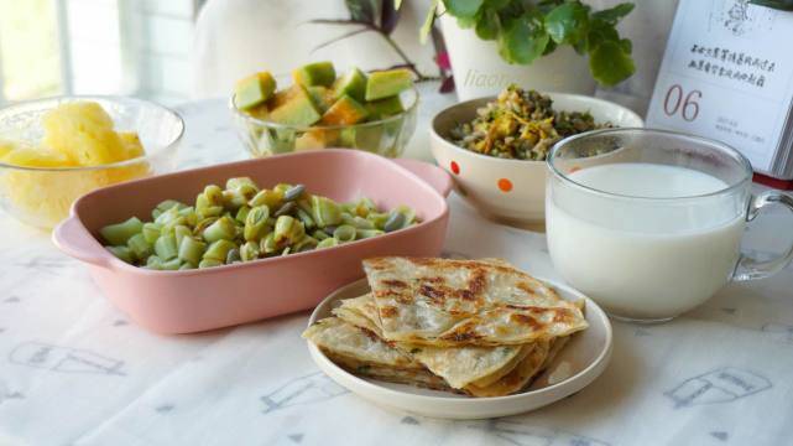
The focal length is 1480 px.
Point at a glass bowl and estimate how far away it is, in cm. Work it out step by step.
Location: (330, 135)
Edge pixels: (241, 138), (415, 128)
Apparent size = √((415 - 241)² + (138 - 128)²) = 174 px
Real size ≈ 11.9 cm
Distance = focal length × real size / apparent size = 1480 × 11.9 / 174 = 101.2 cm
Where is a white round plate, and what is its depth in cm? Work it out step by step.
Location: (469, 408)
Edge pixels: (325, 373), (608, 363)
Apparent size = √((608 - 325)² + (373 - 363)²) = 283 px
Real size ≈ 14.5 cm
Distance = focal length × real size / apparent size = 1480 × 14.5 / 283 = 75.8 cm
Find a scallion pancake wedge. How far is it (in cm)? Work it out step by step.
Location: (465, 304)
Edge pixels: (374, 291), (584, 319)
Apparent size = √((584 - 374)² + (319 - 291)²) = 212 px
Real size ≈ 11.4 cm
Distance = focal length × real size / apparent size = 1480 × 11.4 / 212 = 79.6 cm
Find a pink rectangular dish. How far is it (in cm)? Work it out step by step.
Location: (271, 273)
Edge pixels: (89, 269), (445, 206)
Apparent size = √((445 - 89)² + (269 - 206)²) = 362 px
Real size ≈ 20.7 cm
Distance = focal length × real size / apparent size = 1480 × 20.7 / 362 = 84.6 cm
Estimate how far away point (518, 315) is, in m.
0.783
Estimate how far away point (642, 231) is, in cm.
82.3
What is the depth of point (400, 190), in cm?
95.6
